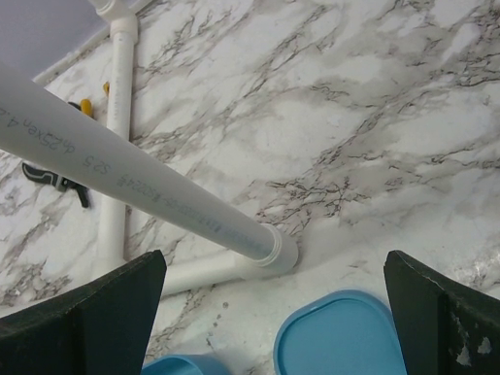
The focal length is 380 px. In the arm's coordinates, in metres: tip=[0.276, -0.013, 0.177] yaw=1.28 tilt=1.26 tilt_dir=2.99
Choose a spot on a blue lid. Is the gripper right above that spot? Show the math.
Blue lid: pixel (341, 373)
Going straight down, the gripper lands at: (366, 304)
Offset right in the image ≈ -0.023 m
Offset up in the image ≈ -0.048 m
Image right, in the arm's axes = (cos(yaw), sin(yaw)) = (cos(1.28), sin(1.28)) = (0.287, 0.958)
Image up, in the arm's axes = (-sin(yaw), cos(yaw)) = (-0.958, 0.287)
Move = offset right · image right + offset up · image up = -0.023 · (0.287, 0.958) + (-0.048) · (-0.958, 0.287) = (0.039, -0.036) m
New position = tip + move = (0.276, -0.013) + (0.039, -0.036) = (0.315, -0.049) m
Length of the move = √(0.039² + (-0.036)²) = 0.053 m
Lined up (within 0.02 m)? 0.053 ≥ 0.02, so no
